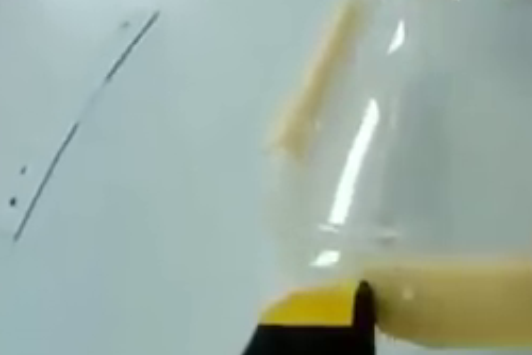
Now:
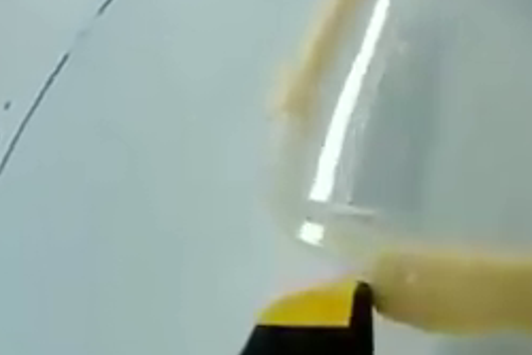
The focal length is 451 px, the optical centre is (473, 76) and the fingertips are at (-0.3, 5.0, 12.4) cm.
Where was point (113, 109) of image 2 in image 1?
[124, 173]
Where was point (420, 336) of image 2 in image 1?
[422, 354]
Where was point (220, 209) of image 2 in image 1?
[223, 257]
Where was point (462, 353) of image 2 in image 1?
out of view
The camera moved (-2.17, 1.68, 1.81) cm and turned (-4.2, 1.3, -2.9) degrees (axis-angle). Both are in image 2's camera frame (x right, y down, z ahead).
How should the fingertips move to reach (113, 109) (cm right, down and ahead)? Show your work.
Same point in image 1: (124, 173)
Lens distortion: too large to triangulate
Depth by eye ≈ 23.0 cm
Right of the camera ≈ -24.1 cm
Down from the camera ≈ 2.2 cm
Offset = (right, down, depth) − fingertips = (-24.1, 2.2, 23.0) − (-0.3, 5.0, 12.4) = (-23.8, -2.8, 10.6) cm
Between the fingers? no
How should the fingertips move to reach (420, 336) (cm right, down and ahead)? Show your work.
Same point in image 1: (422, 354)
Lens distortion: too large to triangulate
Depth by eye ≈ 16.4 cm
Right of the camera ≈ -2.2 cm
Down from the camera ≈ 10.9 cm
Offset = (right, down, depth) − fingertips = (-2.2, 10.9, 16.4) − (-0.3, 5.0, 12.4) = (-1.9, 5.9, 4.0) cm
Between the fingers? no
